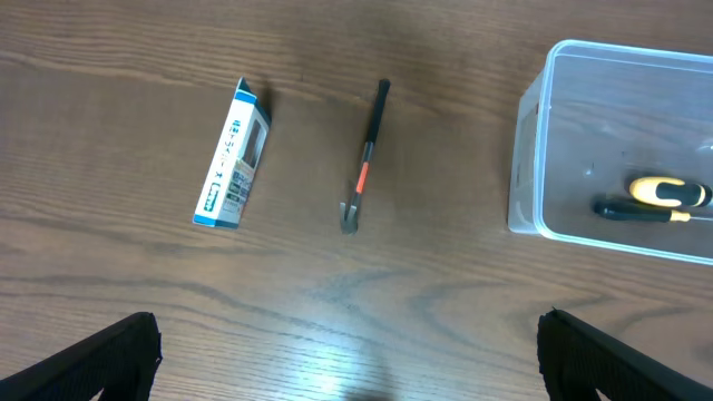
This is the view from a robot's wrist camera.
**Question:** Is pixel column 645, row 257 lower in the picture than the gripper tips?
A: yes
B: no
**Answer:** B

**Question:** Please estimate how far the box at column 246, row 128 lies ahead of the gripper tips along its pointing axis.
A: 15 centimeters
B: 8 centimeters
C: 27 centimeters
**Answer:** C

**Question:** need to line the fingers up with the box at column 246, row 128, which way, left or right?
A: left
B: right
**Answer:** A

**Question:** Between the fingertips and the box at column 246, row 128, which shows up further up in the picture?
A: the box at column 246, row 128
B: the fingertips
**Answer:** A

